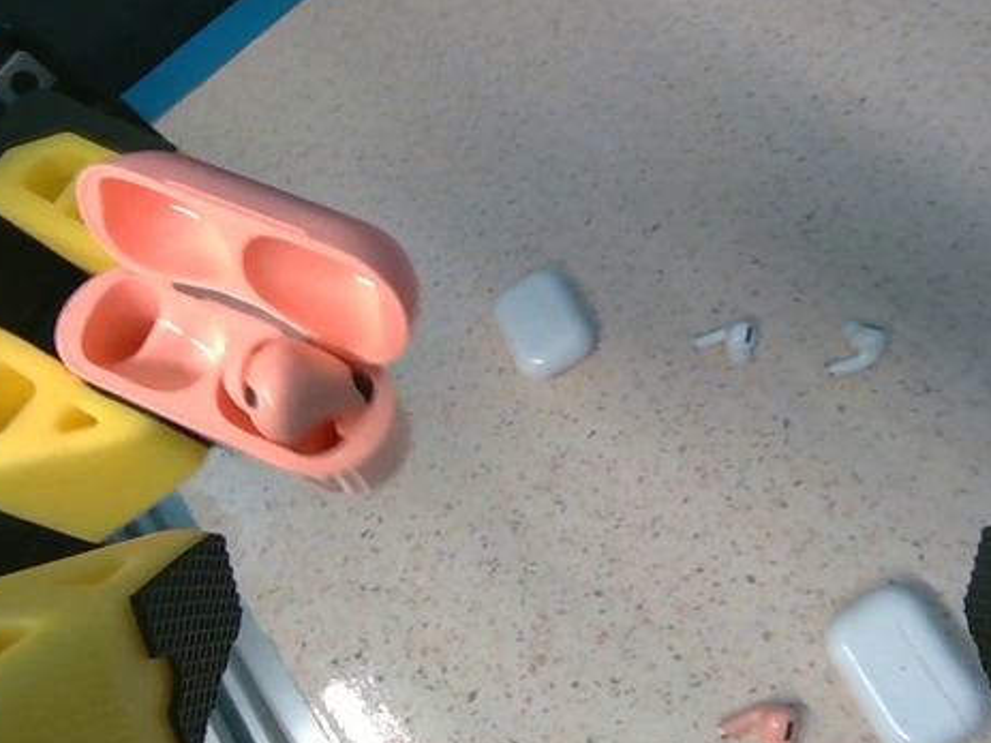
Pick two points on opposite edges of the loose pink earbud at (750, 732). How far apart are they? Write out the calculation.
Real size ≈ 3.1 cm
Edges: (720, 732), (797, 732)
Size in the image = 797 − 720 = 77 px
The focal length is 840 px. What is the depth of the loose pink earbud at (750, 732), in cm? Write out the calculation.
Distance from the camera = focal length × real size ÷ size in the image = 840 × 3.1 ÷ 77 = 33.8 cm
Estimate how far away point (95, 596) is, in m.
0.074
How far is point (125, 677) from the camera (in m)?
0.074
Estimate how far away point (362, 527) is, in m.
0.435
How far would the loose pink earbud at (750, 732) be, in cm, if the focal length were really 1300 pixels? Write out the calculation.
Distance from the camera = focal length × real size ÷ size in the image = 1300 × 3.1 ÷ 77 = 52.3 cm
